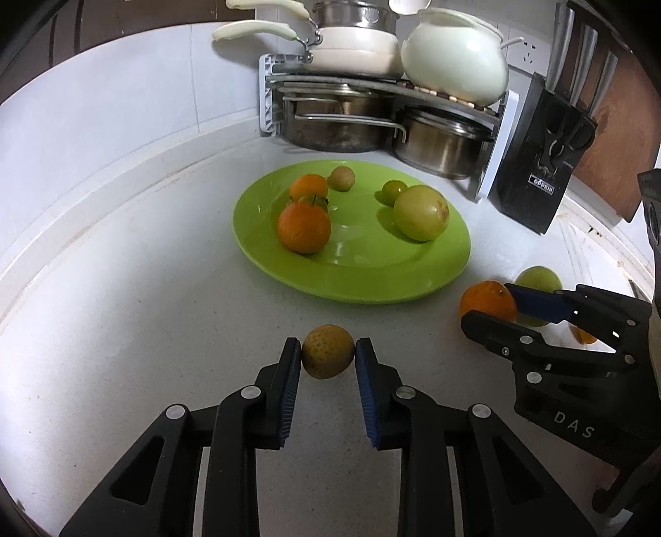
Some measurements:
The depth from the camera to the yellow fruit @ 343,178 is 25.8 cm.
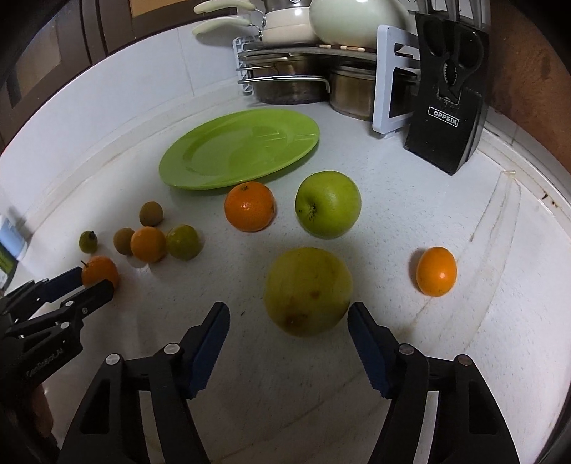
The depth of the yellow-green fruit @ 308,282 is 10.1 cm.
